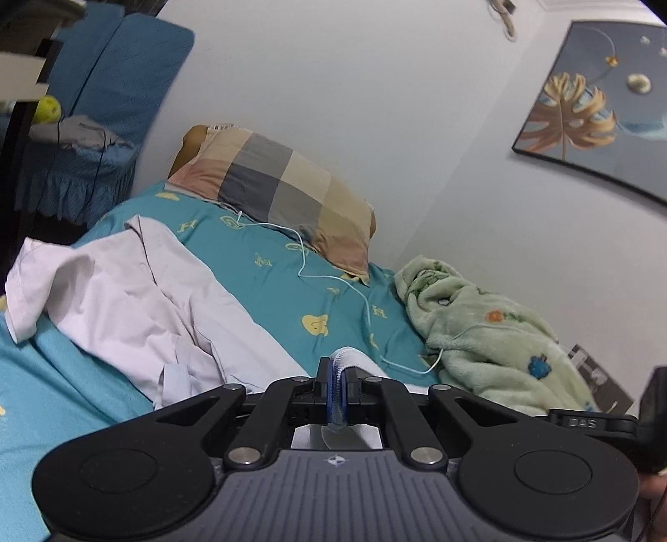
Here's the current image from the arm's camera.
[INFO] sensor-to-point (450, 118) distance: 50.2 inches.
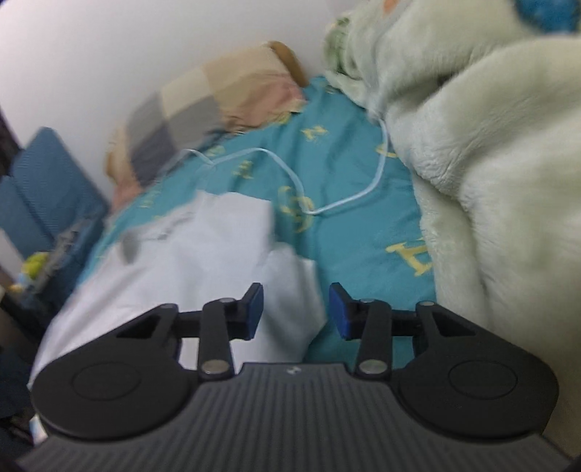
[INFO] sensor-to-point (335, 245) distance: 10.7 inches.
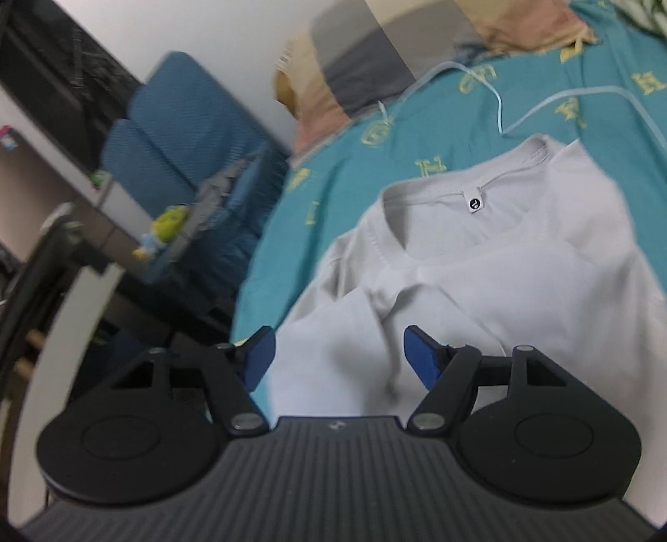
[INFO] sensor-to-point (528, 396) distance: 2.3 inches.
